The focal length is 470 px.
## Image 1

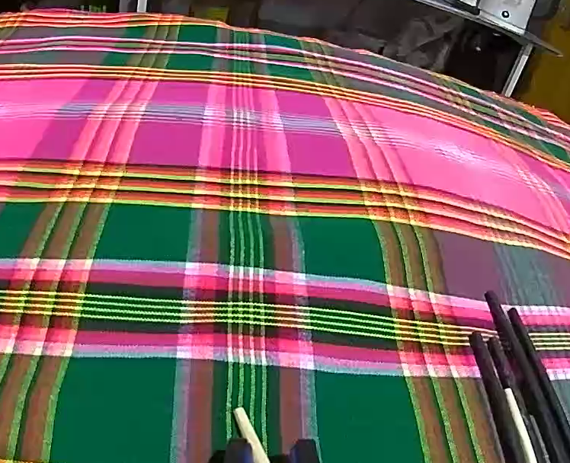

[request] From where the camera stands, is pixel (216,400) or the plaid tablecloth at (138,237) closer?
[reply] Pixel (216,400) is closer.
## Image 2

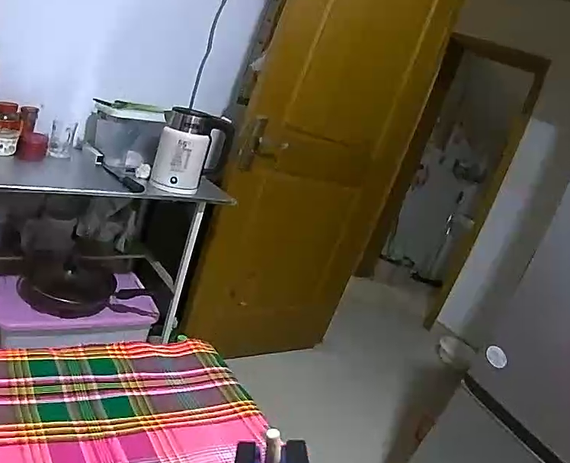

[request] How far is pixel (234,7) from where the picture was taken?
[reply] Its depth is about 163.8 cm.
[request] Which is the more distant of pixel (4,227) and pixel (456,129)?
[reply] It's pixel (456,129).
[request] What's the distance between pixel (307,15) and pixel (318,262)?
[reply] My estimate is 101.4 cm.
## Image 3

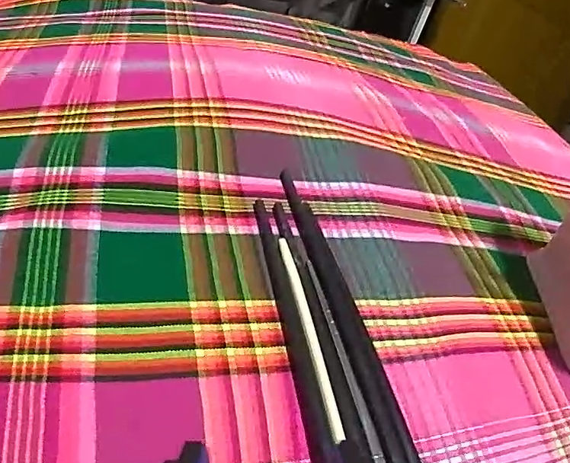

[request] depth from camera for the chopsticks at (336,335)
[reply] Somewhere near 16.9 cm.
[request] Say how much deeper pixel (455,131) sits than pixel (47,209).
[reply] My estimate is 18.4 cm.
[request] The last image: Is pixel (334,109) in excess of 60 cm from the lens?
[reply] No.
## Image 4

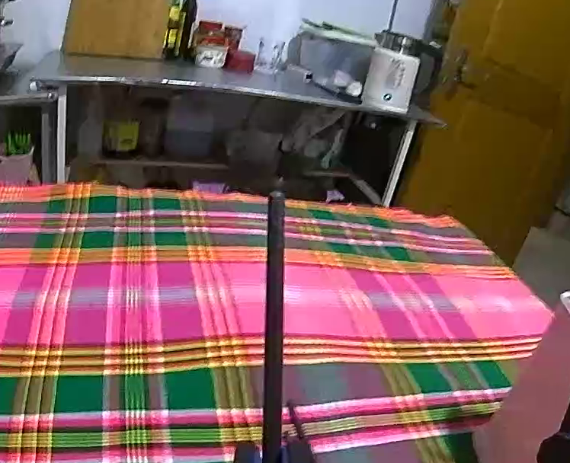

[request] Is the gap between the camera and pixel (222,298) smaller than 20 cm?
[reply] No.
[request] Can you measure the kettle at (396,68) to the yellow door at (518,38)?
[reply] Close to 58.4 cm.
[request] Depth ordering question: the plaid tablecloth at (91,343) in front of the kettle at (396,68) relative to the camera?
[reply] Yes.
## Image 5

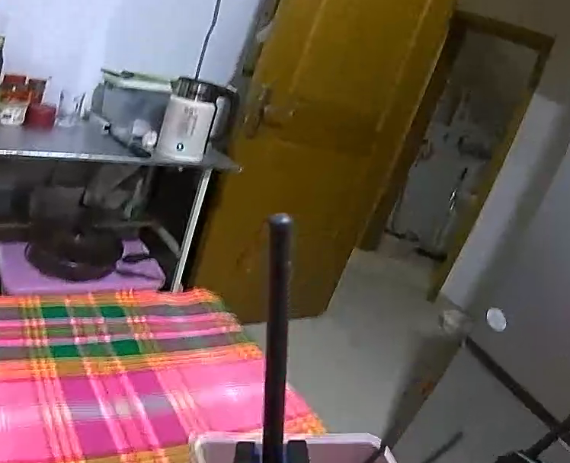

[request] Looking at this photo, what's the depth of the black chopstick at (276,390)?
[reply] I'd estimate 9.3 cm.
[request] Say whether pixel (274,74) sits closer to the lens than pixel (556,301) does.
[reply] No.
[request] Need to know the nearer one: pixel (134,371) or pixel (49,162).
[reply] Pixel (134,371) is closest.
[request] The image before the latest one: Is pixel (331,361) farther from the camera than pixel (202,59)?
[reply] No.
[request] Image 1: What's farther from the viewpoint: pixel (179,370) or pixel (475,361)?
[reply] Pixel (475,361), by depth.
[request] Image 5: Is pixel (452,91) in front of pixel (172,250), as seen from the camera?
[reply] No.
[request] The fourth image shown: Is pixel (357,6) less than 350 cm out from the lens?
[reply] Yes.
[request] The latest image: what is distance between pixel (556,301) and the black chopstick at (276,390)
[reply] About 107.0 cm apart.
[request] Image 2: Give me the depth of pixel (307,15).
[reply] I'd estimate 142.2 cm.
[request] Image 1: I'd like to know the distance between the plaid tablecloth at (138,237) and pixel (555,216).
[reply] 25.3 cm
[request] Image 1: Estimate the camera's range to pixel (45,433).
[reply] About 10.7 cm.
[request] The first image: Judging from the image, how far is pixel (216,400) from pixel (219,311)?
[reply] That's roughly 3.3 cm.
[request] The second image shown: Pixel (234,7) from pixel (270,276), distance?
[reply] Somewhere around 106.1 cm.
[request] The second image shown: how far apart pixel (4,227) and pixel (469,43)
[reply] Estimated: 304.5 cm.
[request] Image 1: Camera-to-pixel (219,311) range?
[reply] Its depth is about 15.3 cm.
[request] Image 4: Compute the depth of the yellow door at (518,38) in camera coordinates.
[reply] It's about 144.5 cm away.
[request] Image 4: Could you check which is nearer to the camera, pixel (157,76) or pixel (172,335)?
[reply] Pixel (172,335) sits closer.
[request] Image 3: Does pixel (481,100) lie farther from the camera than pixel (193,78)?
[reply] Yes.
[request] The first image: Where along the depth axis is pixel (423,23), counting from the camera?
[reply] Estimated at 136.4 cm.
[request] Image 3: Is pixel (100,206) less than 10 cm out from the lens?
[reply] No.
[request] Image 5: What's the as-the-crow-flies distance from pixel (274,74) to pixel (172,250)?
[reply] It comes to 68.9 cm.
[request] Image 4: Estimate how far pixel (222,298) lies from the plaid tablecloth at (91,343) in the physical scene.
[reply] Looks like 12.0 cm.
